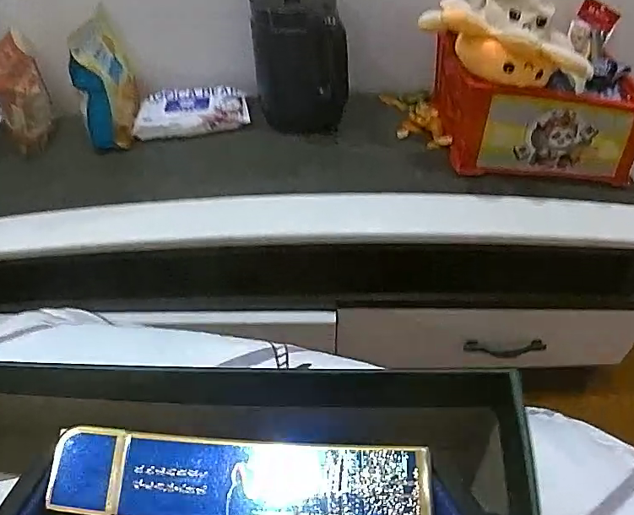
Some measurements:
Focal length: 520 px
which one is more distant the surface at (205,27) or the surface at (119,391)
surface at (205,27)
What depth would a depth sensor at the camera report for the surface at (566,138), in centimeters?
72.5
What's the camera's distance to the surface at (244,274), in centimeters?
74.8
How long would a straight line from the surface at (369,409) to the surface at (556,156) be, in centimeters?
73.4
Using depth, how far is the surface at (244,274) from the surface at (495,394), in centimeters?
62.9
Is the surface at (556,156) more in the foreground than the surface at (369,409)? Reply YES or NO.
NO.
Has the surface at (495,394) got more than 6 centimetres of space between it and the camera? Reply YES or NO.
YES.
